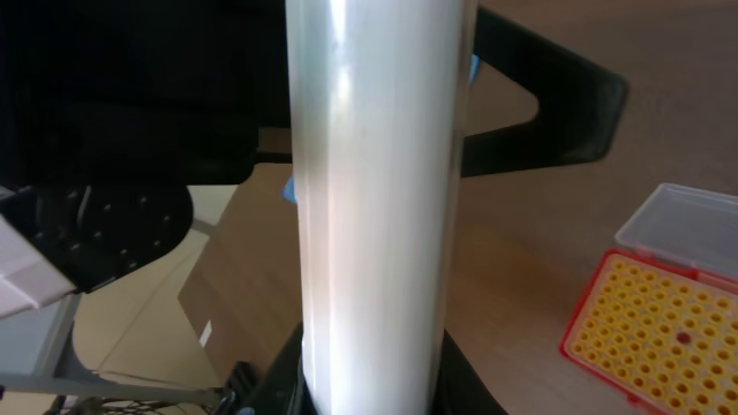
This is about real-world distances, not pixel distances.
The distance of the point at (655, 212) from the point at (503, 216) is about 13.4 cm.
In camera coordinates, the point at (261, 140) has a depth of 12.4 cm.
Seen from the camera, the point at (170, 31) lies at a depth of 9.6 cm.
